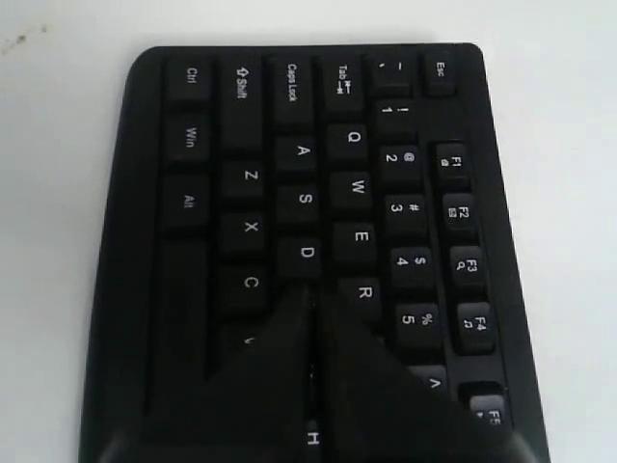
Q1. Which would the camera see as farther away: the point at (x=114, y=224) or the point at (x=122, y=51)?
A1. the point at (x=122, y=51)

Q2. Find the distance between the point at (x=130, y=409) and the camera.
A2. 147 millimeters

Q3. Is the camera closer to the point at (x=523, y=137) than to the point at (x=305, y=136)? Yes or no?
A3. no

Q4. Where along the depth axis is the point at (x=151, y=155), counting from the camera?
A4. 171 millimeters

Q5. Estimate the camera's range to the point at (x=159, y=408).
A5. 146 millimeters

Q6. dist the point at (x=114, y=224) to the point at (x=523, y=137)?
A6. 167 millimeters

